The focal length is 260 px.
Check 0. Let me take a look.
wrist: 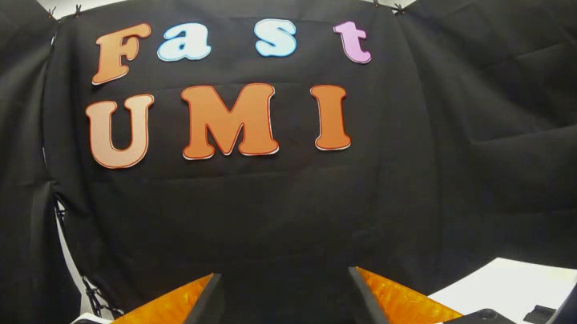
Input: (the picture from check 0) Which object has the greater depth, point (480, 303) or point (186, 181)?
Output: point (186, 181)
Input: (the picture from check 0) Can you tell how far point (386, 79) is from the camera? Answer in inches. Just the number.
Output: 52.2
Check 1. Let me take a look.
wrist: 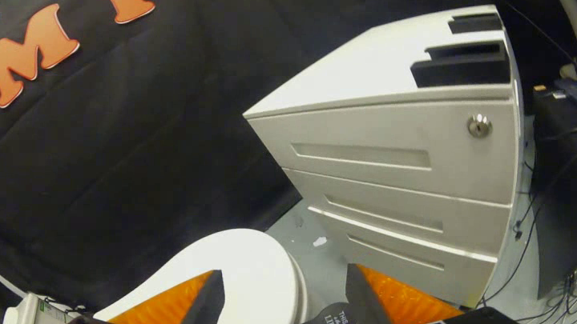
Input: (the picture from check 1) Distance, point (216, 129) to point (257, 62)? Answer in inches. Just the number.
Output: 16.5
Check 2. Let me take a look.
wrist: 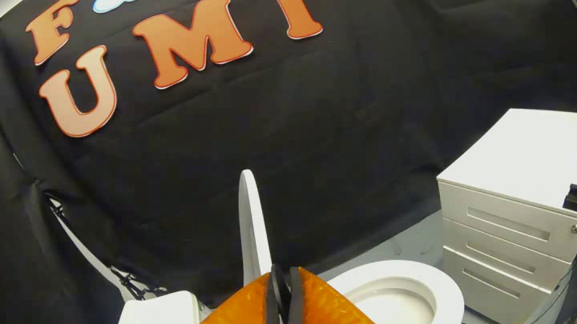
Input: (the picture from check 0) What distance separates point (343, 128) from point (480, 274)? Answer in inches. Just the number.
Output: 37.4
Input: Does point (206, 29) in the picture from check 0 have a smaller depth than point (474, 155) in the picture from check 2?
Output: No
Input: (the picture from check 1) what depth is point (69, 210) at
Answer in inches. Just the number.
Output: 32.4
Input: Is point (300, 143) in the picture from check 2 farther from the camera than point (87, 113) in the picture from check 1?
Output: Yes
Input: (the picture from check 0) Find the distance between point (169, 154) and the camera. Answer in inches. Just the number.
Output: 41.0
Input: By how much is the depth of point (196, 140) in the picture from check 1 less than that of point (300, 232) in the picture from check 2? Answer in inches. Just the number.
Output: 7.5
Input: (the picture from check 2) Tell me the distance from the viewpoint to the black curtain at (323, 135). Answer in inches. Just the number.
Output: 46.3
